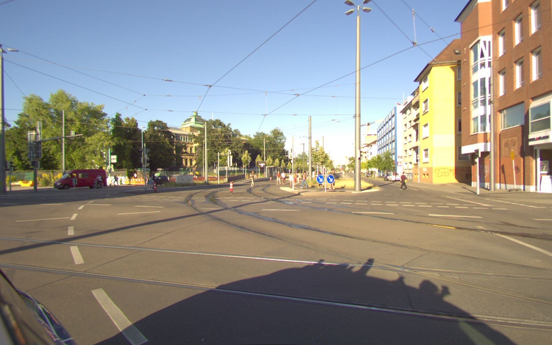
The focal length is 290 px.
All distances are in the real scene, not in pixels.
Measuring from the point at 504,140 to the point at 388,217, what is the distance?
2148cm

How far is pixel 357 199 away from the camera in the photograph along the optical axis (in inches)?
644

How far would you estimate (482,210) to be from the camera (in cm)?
1090

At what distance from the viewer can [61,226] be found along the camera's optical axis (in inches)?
341

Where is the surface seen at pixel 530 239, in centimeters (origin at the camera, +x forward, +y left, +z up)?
(591, -535, -136)

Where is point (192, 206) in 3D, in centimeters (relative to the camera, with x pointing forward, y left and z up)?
(1386, 383, -165)

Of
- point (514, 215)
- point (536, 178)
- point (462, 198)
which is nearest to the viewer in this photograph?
point (514, 215)

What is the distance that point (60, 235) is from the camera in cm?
741

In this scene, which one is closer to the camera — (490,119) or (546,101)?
(546,101)

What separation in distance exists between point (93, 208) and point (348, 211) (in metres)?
11.2

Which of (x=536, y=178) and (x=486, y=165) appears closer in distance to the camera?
(x=536, y=178)

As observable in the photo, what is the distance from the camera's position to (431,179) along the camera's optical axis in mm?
36870

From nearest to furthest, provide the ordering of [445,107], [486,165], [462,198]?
[462,198] < [486,165] < [445,107]

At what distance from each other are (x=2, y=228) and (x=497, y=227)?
1385cm

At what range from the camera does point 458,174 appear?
118ft

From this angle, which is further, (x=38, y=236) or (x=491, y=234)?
(x=38, y=236)

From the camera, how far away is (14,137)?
6865 centimetres

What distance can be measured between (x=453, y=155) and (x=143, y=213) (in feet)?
123

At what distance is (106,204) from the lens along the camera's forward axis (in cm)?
1466

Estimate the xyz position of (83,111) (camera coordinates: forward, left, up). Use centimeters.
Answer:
(6834, 4486, 1384)

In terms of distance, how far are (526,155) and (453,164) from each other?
15831 millimetres

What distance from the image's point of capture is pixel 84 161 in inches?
2735

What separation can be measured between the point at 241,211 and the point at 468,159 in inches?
1396
